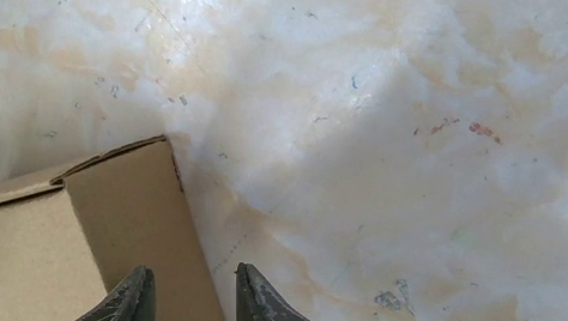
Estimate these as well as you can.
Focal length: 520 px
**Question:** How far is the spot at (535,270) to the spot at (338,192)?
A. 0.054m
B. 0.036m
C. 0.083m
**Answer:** A

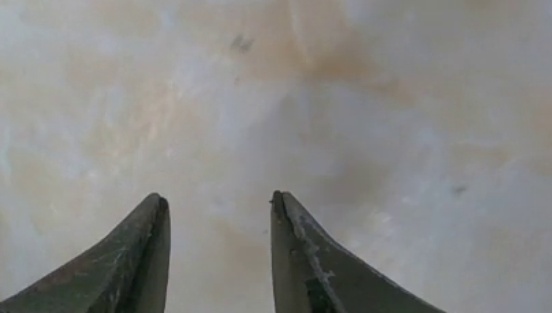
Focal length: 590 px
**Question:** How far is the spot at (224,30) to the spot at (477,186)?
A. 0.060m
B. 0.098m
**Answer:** B

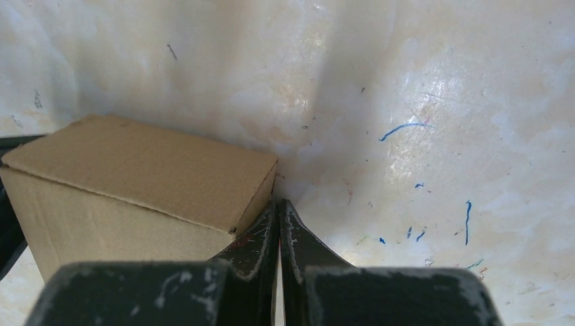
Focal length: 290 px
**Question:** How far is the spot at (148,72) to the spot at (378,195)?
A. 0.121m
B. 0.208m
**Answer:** A

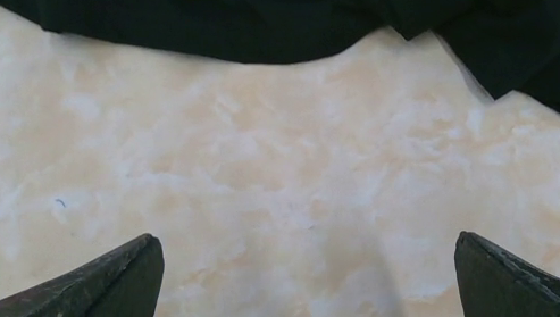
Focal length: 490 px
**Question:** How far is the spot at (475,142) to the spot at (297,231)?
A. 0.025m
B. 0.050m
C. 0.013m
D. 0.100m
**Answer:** D

